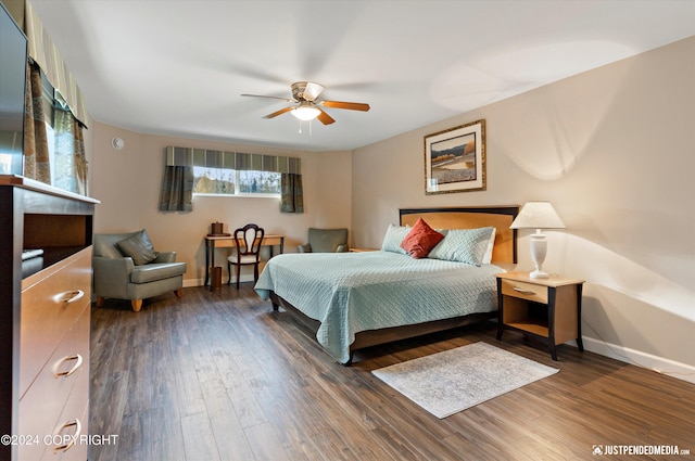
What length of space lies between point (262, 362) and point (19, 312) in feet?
7.04

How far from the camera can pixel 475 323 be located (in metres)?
3.37

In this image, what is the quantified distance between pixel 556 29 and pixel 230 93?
2811 millimetres

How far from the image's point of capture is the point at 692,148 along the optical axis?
94.2 inches

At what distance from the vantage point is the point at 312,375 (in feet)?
8.02

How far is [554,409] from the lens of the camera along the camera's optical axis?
2.02 metres

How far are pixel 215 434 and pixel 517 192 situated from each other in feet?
11.0

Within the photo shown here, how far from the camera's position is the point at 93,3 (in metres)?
2.04

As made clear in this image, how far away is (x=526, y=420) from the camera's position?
6.25 feet

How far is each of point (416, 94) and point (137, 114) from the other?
331 centimetres

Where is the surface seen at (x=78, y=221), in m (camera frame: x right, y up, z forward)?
(-1.17, 0.04, 1.50)

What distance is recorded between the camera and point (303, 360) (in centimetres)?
270

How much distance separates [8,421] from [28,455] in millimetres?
157

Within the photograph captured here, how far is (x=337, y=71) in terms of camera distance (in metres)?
2.93

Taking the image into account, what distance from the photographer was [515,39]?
2436mm

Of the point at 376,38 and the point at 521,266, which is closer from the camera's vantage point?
the point at 376,38

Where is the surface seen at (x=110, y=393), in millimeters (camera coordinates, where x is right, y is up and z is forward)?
(-1479, -1016, 2143)

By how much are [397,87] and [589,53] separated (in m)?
1.53

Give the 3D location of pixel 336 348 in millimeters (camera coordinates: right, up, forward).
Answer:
(-86, -892, 2590)

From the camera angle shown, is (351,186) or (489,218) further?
(351,186)

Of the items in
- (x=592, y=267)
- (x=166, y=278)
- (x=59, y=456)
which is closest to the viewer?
(x=59, y=456)

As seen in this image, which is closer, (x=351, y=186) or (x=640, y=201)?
(x=640, y=201)

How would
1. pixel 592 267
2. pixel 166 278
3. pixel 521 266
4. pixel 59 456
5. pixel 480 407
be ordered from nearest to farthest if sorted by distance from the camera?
1. pixel 59 456
2. pixel 480 407
3. pixel 592 267
4. pixel 521 266
5. pixel 166 278
